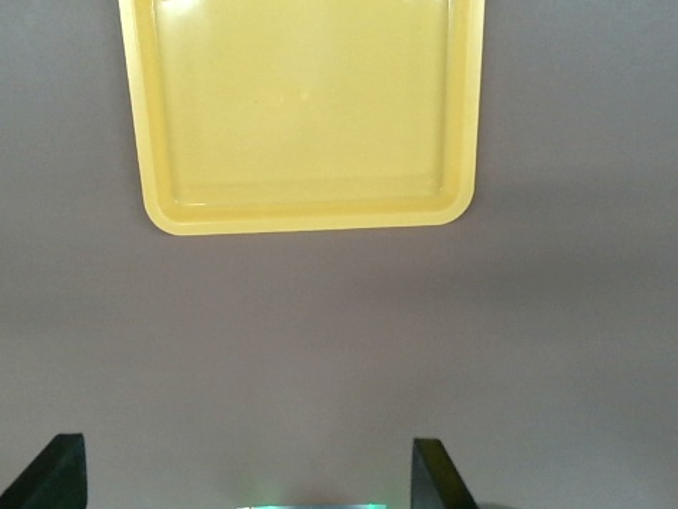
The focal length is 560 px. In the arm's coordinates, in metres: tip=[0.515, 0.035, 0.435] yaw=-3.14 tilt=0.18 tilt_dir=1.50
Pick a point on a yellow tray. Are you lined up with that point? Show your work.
Yellow tray: pixel (301, 86)
Going straight down, the gripper lands at: (281, 182)
Gap right in the picture ≈ 0.021 m
Gap up in the picture ≈ 0.097 m
Picture right, in the arm's axes = (cos(yaw), sin(yaw)) = (cos(-3.14), sin(-3.14)) = (-1.000, -0.002)
Picture up, in the arm's axes = (-sin(yaw), cos(yaw)) = (0.002, -1.000)
Move = gap right · picture right + gap up · picture up = 0.021 · (-1.000, -0.002) + 0.097 · (0.002, -1.000) = (-0.021, -0.097) m
Goal = tip + move = (0.515, 0.035) + (-0.021, -0.097) = (0.494, -0.062) m
Length of the move = √((-0.021)² + (-0.097)²) = 0.099 m
Lined up (within 0.02 m)? 0.099 ≥ 0.02, so no
